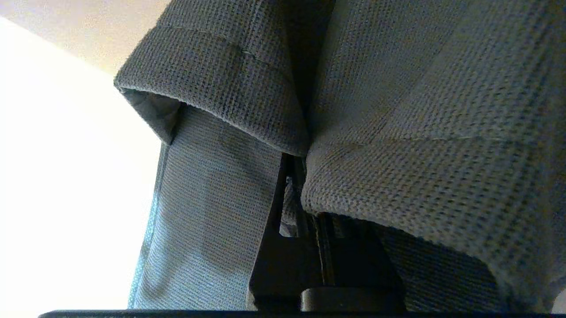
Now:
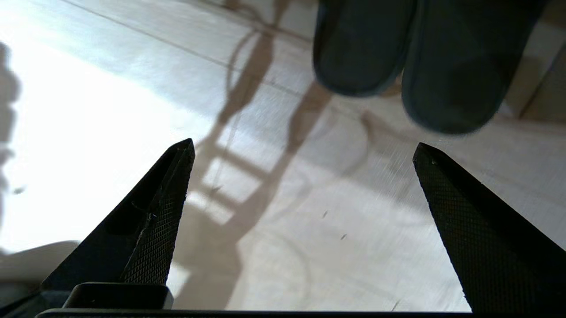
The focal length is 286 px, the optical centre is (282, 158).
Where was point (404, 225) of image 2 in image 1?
out of view
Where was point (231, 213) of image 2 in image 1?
out of view
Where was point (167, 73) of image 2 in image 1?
[85, 236]
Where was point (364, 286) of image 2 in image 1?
out of view
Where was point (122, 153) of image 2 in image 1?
out of view
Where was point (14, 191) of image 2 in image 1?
out of view
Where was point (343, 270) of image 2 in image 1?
out of view
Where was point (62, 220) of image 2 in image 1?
out of view
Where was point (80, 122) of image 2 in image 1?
out of view
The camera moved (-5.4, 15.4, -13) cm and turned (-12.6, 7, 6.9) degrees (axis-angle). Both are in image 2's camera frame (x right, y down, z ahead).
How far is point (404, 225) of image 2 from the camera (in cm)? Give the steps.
In image 1: out of view, so can't triangulate
Depth ≈ 35.1 cm
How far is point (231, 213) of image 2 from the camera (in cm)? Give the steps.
In image 1: out of view, so can't triangulate
Depth ≈ 40.2 cm
